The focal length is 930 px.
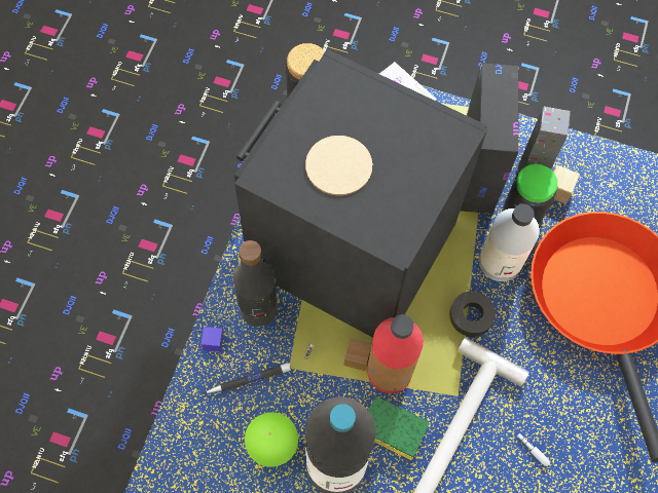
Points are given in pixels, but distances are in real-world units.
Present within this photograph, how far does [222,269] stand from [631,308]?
0.658 meters

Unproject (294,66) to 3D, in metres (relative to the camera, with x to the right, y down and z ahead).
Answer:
(-0.055, -0.288, 1.484)

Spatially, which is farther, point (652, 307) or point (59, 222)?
point (59, 222)

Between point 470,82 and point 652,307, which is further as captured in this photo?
point 470,82

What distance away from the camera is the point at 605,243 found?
1.529 meters

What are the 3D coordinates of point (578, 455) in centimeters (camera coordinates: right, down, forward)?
(37.3, 31.3, 139.2)

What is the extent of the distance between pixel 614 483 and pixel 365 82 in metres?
0.692

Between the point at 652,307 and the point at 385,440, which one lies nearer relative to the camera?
the point at 385,440

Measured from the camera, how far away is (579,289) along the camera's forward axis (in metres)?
1.496

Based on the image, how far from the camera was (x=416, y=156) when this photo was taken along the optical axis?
49.03 inches

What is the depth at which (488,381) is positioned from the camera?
141.2cm

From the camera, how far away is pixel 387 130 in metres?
1.260

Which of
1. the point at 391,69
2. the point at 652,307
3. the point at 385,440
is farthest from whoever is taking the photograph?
the point at 391,69

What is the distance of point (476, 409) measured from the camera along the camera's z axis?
1.398m

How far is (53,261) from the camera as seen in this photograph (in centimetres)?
217.9

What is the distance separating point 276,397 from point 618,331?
1.799 ft

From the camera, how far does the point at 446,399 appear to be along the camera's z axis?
1.423 meters

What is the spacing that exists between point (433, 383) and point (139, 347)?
889 millimetres

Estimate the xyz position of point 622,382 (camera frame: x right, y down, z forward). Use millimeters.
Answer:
(454, 211, 1439)

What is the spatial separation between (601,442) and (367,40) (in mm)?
1377

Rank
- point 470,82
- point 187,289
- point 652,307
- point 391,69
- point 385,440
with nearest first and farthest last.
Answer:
point 385,440 → point 652,307 → point 391,69 → point 187,289 → point 470,82

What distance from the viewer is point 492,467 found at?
1382 millimetres

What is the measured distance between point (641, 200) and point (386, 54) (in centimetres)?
103.4
